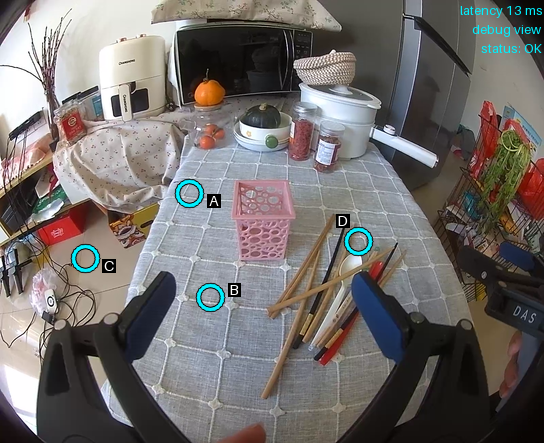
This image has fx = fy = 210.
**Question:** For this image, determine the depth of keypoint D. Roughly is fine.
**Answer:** 344 millimeters

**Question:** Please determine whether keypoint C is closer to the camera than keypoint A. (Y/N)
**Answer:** N

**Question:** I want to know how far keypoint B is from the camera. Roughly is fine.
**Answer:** 270 millimeters

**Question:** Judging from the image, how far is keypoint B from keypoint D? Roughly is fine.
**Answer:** 263 millimeters

